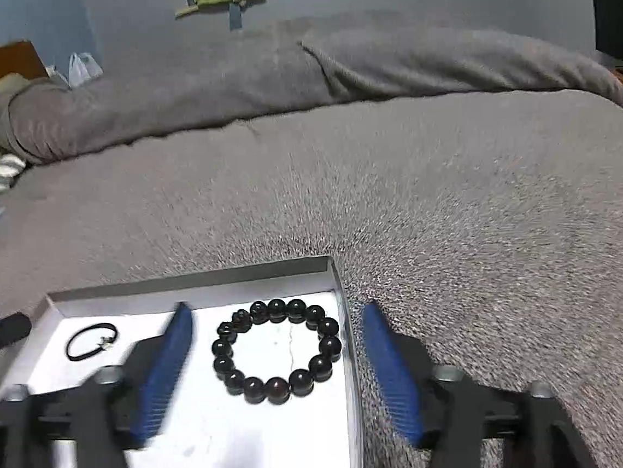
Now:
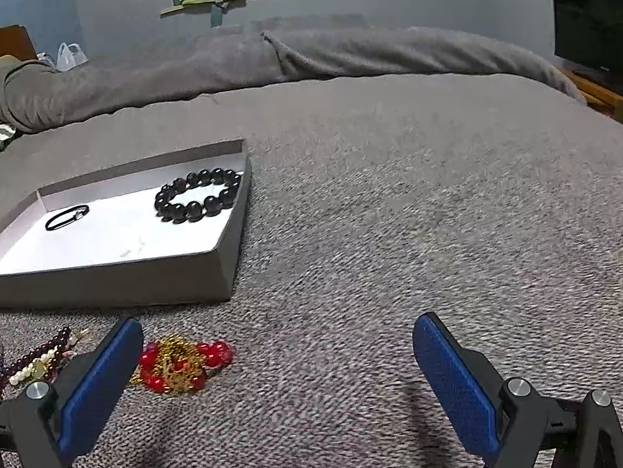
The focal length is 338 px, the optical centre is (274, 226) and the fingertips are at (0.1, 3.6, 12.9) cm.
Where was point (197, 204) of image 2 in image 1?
[280, 383]
